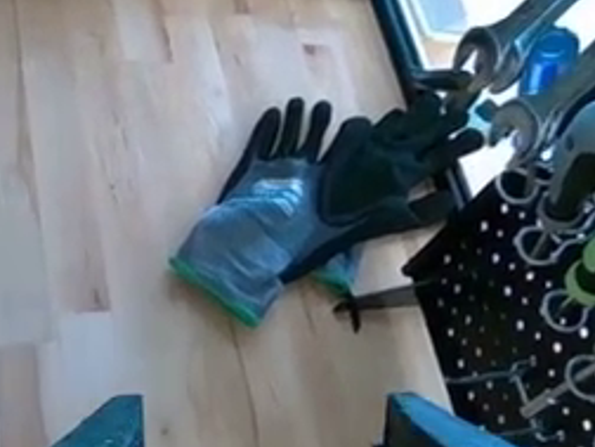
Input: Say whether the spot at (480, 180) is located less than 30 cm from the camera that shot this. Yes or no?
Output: no
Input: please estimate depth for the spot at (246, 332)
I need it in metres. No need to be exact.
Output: 0.57 m
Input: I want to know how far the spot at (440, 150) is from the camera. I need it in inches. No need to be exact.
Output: 28 in
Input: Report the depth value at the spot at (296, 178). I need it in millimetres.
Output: 631 mm
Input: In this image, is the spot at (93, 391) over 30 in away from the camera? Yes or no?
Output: no
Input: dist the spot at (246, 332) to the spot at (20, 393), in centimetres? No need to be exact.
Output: 17 cm
